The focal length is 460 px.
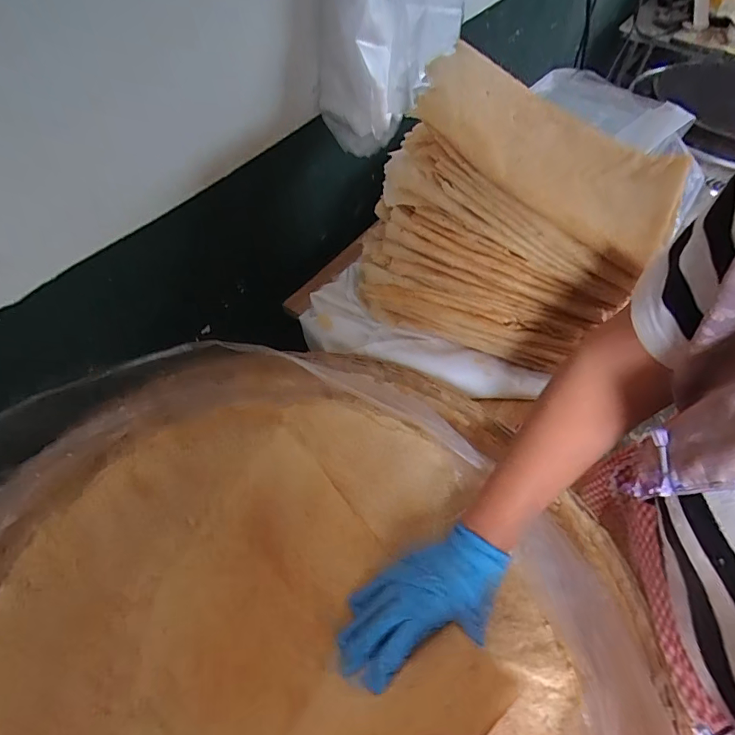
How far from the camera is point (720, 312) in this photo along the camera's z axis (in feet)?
0.797

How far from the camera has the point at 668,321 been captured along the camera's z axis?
0.999 feet

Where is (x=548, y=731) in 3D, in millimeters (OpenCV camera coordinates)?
(159, 319, 400)

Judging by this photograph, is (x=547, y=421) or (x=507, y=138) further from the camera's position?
(x=507, y=138)

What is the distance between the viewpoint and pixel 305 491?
0.520 m

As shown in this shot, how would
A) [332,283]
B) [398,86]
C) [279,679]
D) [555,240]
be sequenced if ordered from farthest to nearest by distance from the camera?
[332,283], [398,86], [555,240], [279,679]

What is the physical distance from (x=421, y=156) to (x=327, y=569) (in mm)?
438

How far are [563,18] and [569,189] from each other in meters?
1.102

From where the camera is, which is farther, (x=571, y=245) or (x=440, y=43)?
(x=440, y=43)

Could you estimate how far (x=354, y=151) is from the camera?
624 mm

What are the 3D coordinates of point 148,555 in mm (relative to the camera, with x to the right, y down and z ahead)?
(-227, 195, 472)

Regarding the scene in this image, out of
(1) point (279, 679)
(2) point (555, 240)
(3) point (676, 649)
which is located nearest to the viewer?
(3) point (676, 649)

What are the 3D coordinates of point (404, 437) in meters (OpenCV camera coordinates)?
(0.044, 0.084, 0.545)

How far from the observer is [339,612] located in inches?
17.76

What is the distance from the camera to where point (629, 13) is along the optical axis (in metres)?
1.762

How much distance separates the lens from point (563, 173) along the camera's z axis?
0.473 m

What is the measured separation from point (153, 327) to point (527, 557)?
526 mm

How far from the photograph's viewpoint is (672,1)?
5.644 ft

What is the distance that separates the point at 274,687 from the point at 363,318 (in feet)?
1.428

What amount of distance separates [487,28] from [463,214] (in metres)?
0.718

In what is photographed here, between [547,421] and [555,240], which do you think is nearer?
[547,421]

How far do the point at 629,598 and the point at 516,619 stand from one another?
10.7 cm

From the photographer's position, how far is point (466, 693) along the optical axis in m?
0.351
